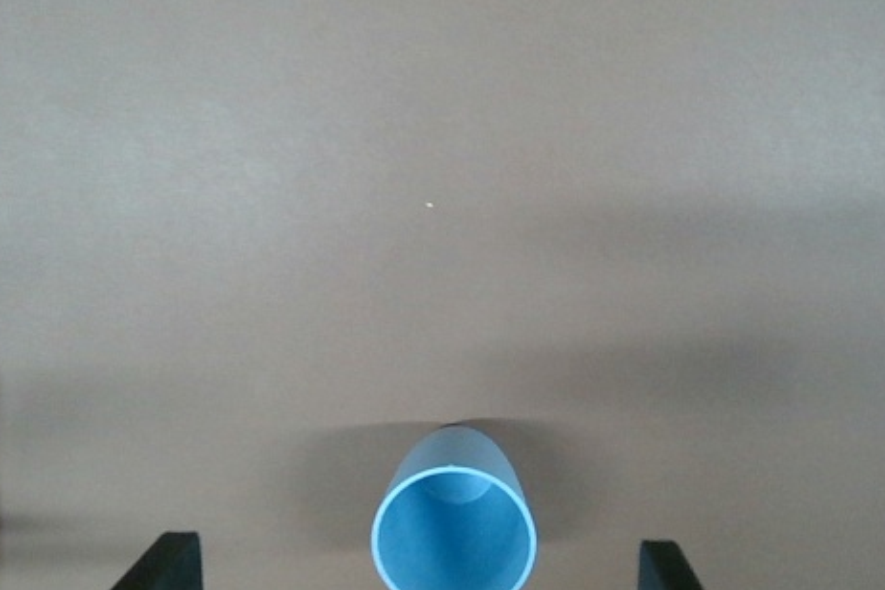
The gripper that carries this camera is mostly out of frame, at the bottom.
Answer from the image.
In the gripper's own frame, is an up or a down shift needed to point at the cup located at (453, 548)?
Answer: Move the gripper down.
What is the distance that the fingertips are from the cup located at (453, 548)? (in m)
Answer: The gap is 0.269m.
